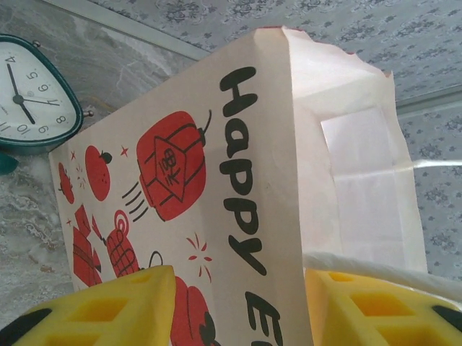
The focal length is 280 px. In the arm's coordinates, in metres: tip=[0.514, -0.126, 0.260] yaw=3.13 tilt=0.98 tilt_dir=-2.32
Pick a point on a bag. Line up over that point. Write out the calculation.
Bag: at (180, 166)
Going straight down, the gripper lands at: (56, 250)
Offset right in the image ≈ -0.002 m
Offset up in the image ≈ 0.044 m
Image right, in the arm's axes = (cos(yaw), sin(yaw)) = (cos(3.13), sin(3.13)) = (-1.000, 0.012)
Image up, in the arm's axes = (-sin(yaw), cos(yaw)) = (-0.012, -1.000)
Move = offset right × image right + offset up × image up = -0.002 × (-1.000, 0.012) + 0.044 × (-0.012, -1.000) = (0.001, -0.044) m
Target = tip + move = (0.514, -0.126) + (0.001, -0.044) = (0.515, -0.170) m
Length of the move = √(0.001² + (-0.044)²) = 0.044 m
Lined up before moving (within 0.02 m)? 0.044 ≥ 0.02, so no
